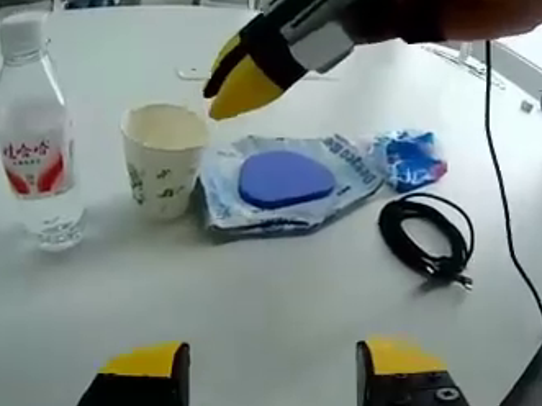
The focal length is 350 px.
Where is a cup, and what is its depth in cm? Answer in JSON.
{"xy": [164, 153], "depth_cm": 23.4}
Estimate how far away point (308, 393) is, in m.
0.199
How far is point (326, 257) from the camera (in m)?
0.295
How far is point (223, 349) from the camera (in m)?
0.212
